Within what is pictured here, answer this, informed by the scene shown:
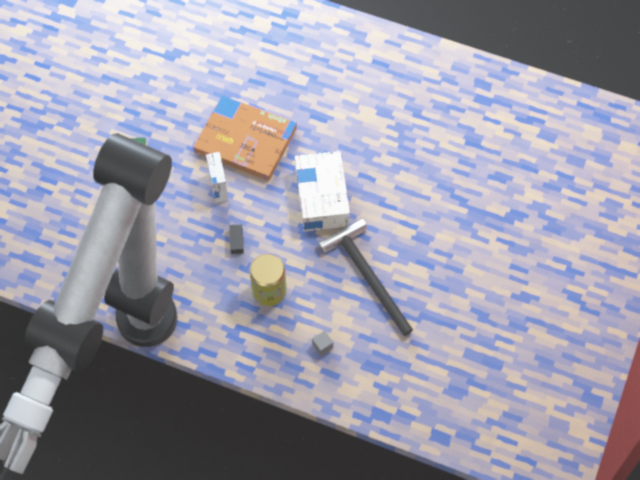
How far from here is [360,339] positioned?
2.71 meters

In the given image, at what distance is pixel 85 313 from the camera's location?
2.32 meters

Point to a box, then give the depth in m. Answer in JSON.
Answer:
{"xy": [322, 191], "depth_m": 2.799}

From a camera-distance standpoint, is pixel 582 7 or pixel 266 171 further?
pixel 582 7

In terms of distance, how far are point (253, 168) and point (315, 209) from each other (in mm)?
190

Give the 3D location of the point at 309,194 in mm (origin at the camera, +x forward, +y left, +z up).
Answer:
(2795, 23, 98)

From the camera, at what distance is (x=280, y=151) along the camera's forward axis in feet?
9.48

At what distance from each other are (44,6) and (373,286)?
3.544ft

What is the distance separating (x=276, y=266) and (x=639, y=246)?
2.613ft

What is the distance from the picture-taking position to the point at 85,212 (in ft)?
9.36

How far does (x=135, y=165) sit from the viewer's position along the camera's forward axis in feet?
7.40

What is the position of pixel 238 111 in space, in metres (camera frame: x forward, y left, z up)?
(2.937, 0.185, 0.292)

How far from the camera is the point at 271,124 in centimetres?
292.1

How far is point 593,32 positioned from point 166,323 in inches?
70.46

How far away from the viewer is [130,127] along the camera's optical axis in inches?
116.14

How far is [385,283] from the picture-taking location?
109.07 inches

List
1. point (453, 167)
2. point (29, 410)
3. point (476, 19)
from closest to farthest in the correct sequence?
point (29, 410) → point (453, 167) → point (476, 19)

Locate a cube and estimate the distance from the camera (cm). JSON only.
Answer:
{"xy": [322, 343], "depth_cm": 267.4}

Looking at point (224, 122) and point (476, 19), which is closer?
point (224, 122)
